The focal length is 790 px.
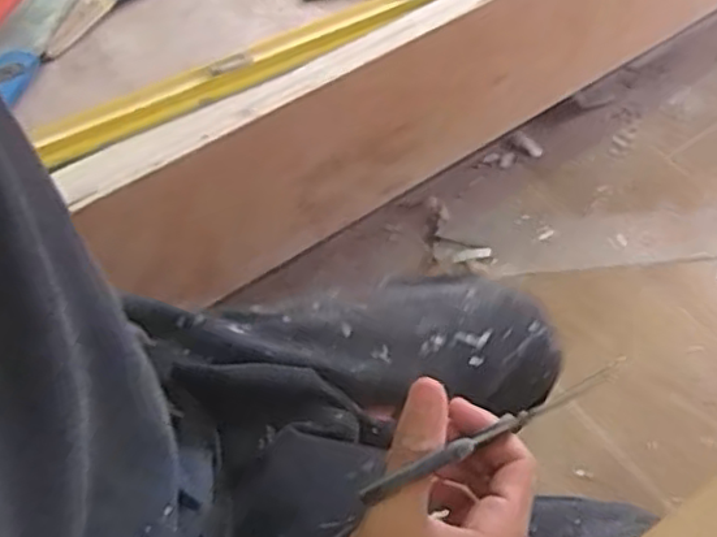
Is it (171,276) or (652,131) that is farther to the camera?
(652,131)

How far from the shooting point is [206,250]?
0.759 m

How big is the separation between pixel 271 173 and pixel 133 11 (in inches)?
10.07

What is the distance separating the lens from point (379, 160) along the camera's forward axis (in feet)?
2.745

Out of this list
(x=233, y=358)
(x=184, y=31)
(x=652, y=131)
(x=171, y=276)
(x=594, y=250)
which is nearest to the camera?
(x=233, y=358)

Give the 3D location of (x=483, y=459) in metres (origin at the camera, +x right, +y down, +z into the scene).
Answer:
(0.062, 0.095, 0.390)

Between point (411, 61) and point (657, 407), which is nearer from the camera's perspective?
point (411, 61)

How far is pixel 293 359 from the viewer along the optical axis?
60.2cm

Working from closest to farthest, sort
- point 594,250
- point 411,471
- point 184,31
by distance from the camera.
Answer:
point 411,471 → point 184,31 → point 594,250

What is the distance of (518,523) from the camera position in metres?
0.357

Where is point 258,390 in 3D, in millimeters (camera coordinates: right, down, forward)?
(-69, 87, 585)

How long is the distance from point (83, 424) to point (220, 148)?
38.0cm

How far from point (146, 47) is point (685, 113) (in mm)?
784

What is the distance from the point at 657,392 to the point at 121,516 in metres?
0.679

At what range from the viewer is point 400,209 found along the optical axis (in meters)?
1.101

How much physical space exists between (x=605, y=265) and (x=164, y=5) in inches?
24.27

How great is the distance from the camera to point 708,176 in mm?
1084

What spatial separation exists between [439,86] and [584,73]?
0.206 m

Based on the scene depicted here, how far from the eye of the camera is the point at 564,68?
87.3cm

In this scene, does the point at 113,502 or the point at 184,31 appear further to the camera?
the point at 184,31

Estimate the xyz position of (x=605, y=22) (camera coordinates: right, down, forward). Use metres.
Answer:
(0.279, -0.279, 0.853)

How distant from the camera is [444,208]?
1.101 metres

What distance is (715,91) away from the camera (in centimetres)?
117.4
